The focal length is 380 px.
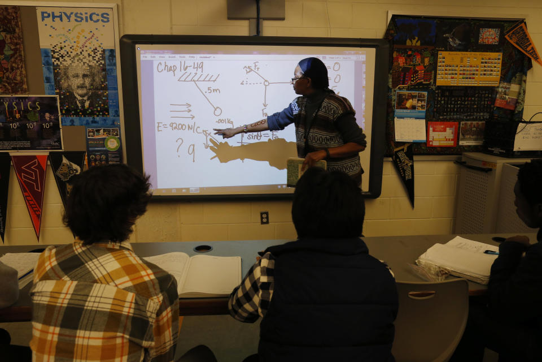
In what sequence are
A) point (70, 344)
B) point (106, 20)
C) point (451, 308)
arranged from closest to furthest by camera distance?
1. point (70, 344)
2. point (451, 308)
3. point (106, 20)

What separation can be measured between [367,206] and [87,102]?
2.30 meters

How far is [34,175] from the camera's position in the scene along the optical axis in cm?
284

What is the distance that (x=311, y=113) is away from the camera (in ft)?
8.68

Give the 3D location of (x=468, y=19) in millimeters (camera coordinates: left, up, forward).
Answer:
(-1524, 1245, 2943)

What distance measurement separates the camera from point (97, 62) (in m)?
2.73

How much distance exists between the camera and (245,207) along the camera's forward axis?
9.89ft

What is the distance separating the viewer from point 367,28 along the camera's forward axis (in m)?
2.90

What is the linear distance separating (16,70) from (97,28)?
2.12ft

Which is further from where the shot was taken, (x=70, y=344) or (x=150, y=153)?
(x=150, y=153)

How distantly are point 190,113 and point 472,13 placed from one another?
2.31 metres

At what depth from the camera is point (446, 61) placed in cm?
297

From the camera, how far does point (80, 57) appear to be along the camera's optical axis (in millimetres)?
2717

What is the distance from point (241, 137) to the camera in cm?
290

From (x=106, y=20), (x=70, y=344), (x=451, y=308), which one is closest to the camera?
(x=70, y=344)

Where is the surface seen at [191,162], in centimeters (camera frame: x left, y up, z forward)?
(60, 14, 288)

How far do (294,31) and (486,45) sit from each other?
60.1 inches

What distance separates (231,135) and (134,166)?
2.49ft

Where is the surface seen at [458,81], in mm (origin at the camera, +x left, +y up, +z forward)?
(-1480, 783, 3012)

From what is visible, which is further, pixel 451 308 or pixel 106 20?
pixel 106 20

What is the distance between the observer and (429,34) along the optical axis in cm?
292

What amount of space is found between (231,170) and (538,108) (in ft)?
8.39
